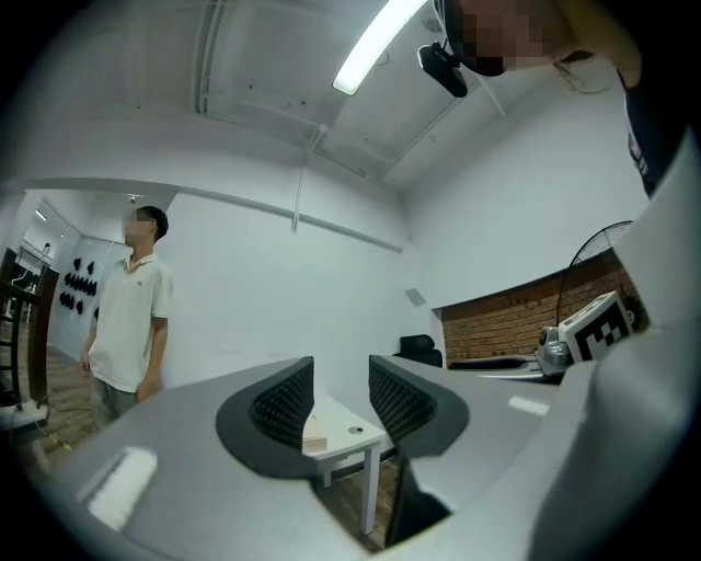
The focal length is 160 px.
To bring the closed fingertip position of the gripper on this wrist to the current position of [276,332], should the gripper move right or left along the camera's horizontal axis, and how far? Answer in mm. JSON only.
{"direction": "left", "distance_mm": 478}

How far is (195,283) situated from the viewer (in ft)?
2.70

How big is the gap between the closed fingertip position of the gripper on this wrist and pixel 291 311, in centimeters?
108.6

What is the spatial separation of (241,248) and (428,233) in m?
1.94

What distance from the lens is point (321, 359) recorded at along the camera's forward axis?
1.09 meters

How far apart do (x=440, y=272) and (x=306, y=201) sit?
1.54 meters

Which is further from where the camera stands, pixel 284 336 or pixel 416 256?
pixel 416 256

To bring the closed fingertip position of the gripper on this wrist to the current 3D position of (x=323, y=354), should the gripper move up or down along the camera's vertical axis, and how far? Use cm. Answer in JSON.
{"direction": "down", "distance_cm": 49.2}

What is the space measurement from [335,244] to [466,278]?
1.29 metres

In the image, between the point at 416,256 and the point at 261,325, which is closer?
the point at 261,325

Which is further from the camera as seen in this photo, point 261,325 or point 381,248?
point 381,248

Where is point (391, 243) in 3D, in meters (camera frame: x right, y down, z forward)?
(0.493, -0.395, 1.839)

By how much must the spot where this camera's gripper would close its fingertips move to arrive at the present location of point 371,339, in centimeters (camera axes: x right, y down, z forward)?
(19.1, 46.9, 124.7)

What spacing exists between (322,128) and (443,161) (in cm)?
160.5

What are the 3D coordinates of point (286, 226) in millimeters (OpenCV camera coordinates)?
(-516, -432, 1294)

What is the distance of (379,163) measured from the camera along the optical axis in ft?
6.79

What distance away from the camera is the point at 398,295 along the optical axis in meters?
1.70

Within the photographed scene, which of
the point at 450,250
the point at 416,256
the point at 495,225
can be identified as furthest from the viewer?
the point at 416,256

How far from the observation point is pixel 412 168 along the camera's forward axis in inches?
78.58

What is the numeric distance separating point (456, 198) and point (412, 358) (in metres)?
1.79

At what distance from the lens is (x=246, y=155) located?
1228mm

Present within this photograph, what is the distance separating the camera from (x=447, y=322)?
1.60 m

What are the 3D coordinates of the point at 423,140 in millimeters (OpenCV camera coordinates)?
(944, -1738, 1626)

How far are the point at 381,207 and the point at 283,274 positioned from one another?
4.945 feet

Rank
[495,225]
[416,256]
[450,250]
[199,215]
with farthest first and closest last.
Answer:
[416,256] > [450,250] > [495,225] > [199,215]

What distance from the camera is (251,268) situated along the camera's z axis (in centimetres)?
104.7

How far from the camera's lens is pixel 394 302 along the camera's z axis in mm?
1639
